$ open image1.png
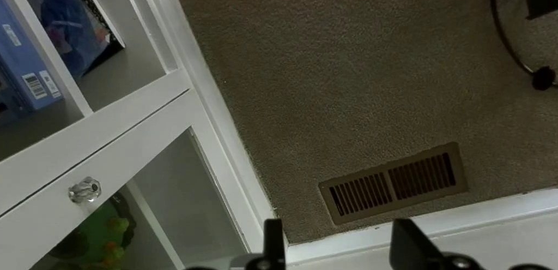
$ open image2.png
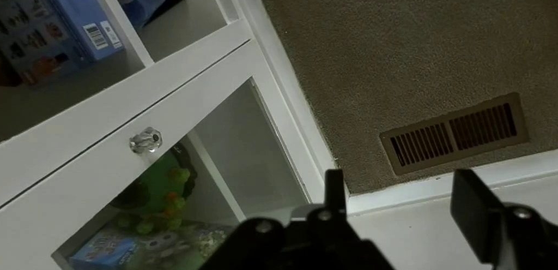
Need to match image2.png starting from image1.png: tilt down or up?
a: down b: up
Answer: a
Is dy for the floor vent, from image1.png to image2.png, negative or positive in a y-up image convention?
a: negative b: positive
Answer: b
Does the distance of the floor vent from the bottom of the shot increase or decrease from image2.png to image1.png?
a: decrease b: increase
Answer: a
